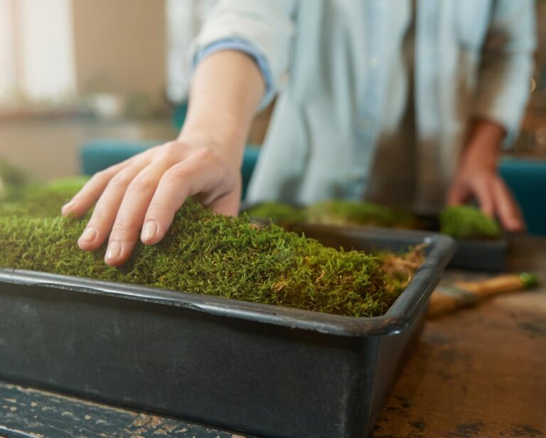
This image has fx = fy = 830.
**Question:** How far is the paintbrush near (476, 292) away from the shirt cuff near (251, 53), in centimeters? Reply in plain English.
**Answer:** The vector from the paintbrush near (476, 292) to the shirt cuff near (251, 53) has a length of 40.8 cm.

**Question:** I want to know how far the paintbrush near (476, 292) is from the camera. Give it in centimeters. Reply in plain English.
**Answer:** Relative to the camera, the paintbrush near (476, 292) sits at a depth of 100.5 cm.

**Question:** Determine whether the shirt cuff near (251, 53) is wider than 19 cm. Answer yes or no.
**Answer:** No

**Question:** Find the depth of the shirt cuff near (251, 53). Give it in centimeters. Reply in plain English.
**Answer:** The shirt cuff near (251, 53) lies at roughly 105.4 cm from the camera.

